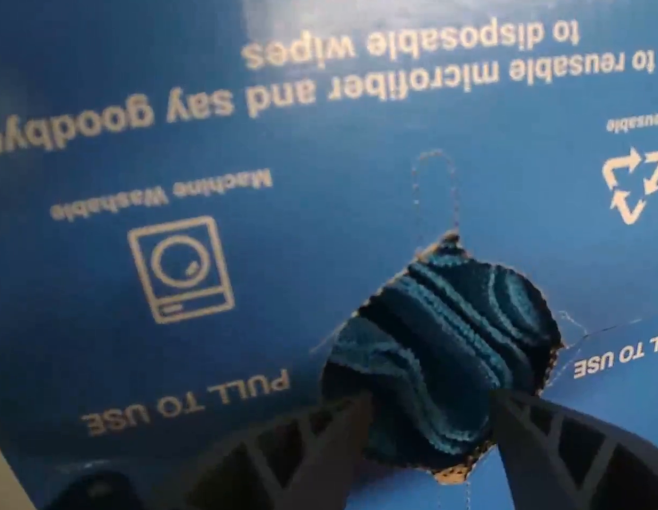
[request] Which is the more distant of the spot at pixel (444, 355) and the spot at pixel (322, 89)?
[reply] The spot at pixel (444, 355).
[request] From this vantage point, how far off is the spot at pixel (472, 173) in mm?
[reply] 99mm.
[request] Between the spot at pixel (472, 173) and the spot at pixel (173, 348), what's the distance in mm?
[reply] 67mm.
